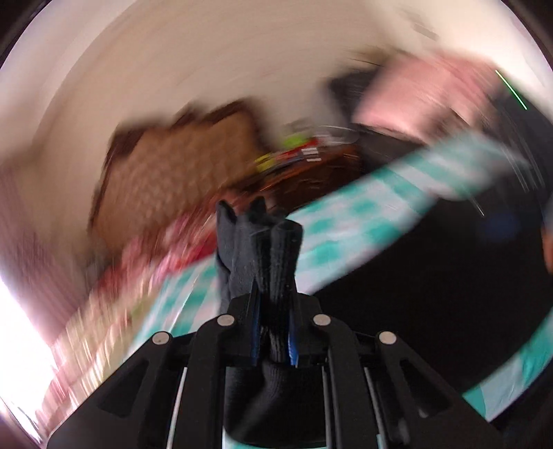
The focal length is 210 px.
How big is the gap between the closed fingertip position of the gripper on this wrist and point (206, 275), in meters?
0.506

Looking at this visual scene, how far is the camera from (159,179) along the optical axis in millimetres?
1520

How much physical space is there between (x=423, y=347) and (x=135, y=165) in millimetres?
1978

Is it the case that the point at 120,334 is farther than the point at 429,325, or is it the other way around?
the point at 120,334

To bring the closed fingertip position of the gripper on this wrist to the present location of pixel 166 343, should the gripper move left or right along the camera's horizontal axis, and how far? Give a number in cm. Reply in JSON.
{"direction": "left", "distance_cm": 3.8}

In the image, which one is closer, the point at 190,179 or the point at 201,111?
the point at 201,111

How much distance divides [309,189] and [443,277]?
3.279 ft

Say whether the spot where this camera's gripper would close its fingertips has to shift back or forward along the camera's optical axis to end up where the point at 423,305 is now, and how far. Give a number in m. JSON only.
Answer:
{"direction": "forward", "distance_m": 0.074}

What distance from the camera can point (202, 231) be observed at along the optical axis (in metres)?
0.988

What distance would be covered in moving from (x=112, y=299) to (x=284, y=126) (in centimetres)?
161.4

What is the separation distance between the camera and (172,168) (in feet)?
4.874

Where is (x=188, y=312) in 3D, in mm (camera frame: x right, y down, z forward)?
(-212, 205, 453)

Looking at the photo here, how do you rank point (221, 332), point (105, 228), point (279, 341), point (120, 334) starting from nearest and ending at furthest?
point (221, 332)
point (279, 341)
point (120, 334)
point (105, 228)

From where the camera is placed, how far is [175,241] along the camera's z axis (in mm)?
1165

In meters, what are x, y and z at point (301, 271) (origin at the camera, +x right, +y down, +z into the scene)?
(0.048, 0.085, 0.402)

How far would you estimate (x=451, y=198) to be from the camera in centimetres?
30.5

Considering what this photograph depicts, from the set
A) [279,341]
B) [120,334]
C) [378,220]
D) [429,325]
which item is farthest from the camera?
[120,334]

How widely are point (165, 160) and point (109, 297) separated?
1086 millimetres

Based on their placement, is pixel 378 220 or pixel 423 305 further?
pixel 378 220

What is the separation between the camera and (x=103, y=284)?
3.439 ft

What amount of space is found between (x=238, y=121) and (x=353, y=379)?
154.1 cm

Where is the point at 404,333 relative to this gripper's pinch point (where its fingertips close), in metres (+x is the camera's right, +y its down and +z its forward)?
(0.149, 0.088, 0.062)

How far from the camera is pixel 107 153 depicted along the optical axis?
1.392 meters

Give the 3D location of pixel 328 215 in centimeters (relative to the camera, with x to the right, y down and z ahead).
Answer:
(13.1, -3.0, 52.9)

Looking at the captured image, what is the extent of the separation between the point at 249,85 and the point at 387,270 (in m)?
1.531

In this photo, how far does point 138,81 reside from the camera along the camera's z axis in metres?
1.153

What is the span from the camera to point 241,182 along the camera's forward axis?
1.536 meters
